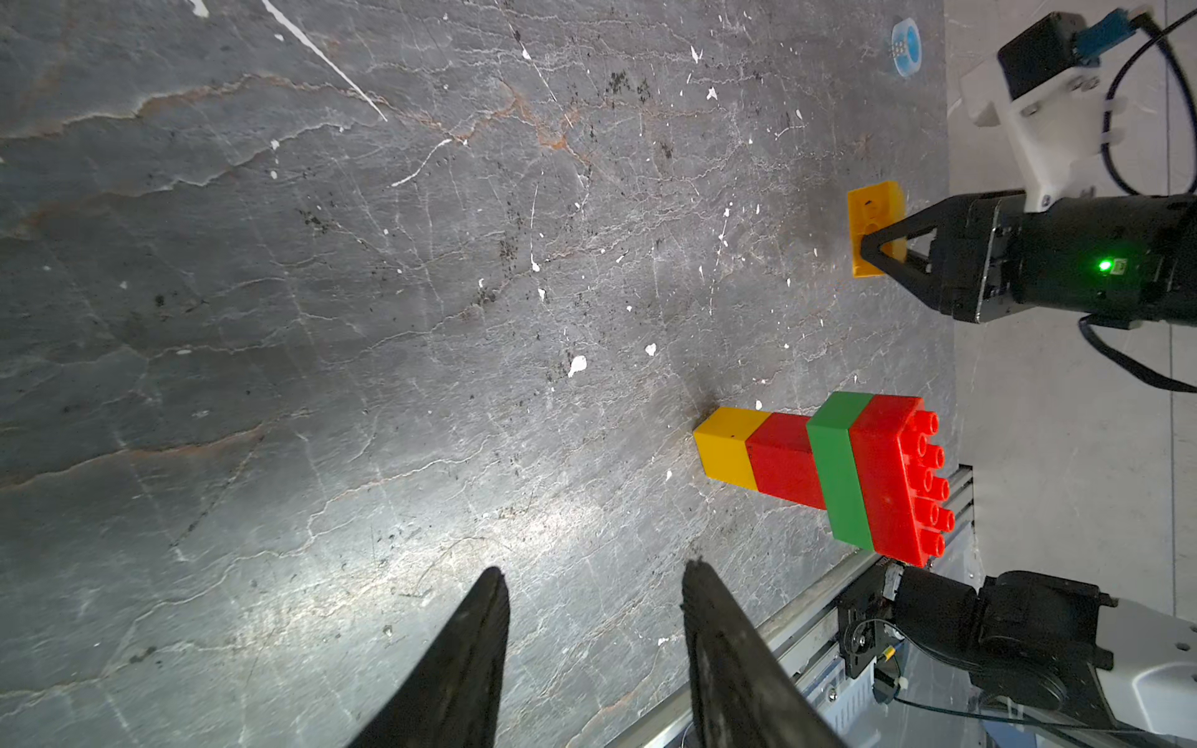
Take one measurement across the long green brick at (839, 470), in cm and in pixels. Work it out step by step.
True size ≈ 6.9 cm
Opposite edges: (839, 392), (840, 540)
Apparent size = √((840 - 839)² + (540 - 392)²) = 148 px
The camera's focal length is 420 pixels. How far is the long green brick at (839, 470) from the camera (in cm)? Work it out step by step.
Depth = focal length · true size / apparent size = 420 · 6.9 / 148 = 19.6 cm
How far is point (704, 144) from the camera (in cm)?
27.3
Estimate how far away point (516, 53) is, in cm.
19.6
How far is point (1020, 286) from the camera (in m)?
0.239
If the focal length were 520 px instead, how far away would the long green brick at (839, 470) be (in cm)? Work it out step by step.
Depth = focal length · true size / apparent size = 520 · 6.9 / 148 = 24.2 cm
